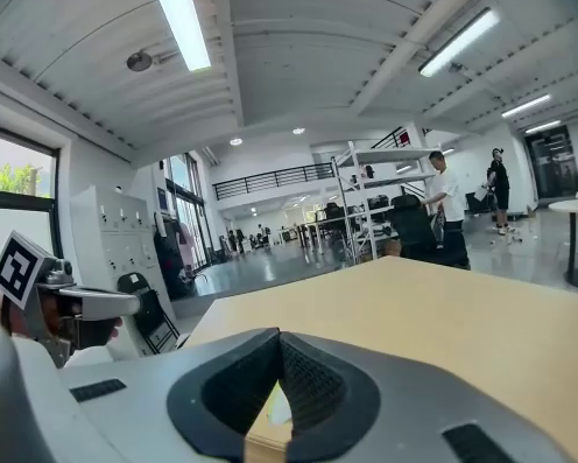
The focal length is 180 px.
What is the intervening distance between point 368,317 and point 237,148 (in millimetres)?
4698

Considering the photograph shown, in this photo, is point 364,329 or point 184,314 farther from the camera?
point 184,314

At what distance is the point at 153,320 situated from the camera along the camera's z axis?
135.1cm

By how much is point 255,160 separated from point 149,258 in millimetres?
3380

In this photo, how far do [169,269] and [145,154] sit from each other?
1885 millimetres

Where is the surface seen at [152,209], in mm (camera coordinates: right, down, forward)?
(-2375, -424, 2610)

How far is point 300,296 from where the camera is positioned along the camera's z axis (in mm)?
674

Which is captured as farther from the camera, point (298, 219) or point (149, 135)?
point (298, 219)

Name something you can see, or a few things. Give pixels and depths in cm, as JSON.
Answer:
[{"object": "tissue", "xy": [280, 409], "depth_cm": 21.2}]

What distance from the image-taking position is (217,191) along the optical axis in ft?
13.626

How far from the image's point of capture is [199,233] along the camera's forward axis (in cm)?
408.2

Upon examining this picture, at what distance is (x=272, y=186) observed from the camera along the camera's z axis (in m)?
4.308

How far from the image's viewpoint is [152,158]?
7.224 feet

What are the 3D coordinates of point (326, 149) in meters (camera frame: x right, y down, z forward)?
(1.029, -2.234, 4.575)

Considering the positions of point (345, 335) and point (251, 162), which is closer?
point (345, 335)

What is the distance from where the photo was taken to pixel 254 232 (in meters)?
4.465

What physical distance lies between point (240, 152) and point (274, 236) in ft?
7.608

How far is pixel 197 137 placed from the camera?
2.216 meters
